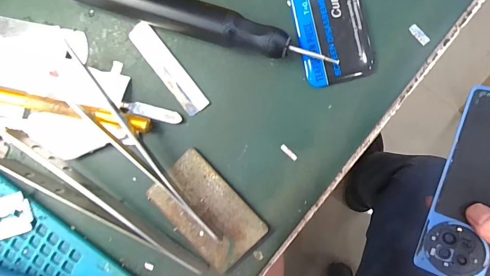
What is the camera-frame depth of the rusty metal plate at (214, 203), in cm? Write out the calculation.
Edge pixels: (169, 170), (246, 253)
Actual size parallel to the image plane: about 6.0 cm
Size in the image = sqrt((246 - 169)^2 + (253 - 170)^2) = 113 px
Focal length: about 310 px
Distance from the camera = focal length * actual size / size in the image = 310 * 6.0 / 113 = 16.5 cm
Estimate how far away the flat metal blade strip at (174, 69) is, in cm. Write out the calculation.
Edge pixels: (135, 25), (200, 111)
Actual size parallel to the image plane: about 5.8 cm
Size in the image = sqrt((200 - 135)^2 + (111 - 25)^2) = 108 px
Distance from the camera = focal length * actual size / size in the image = 310 * 5.8 / 108 = 16.6 cm
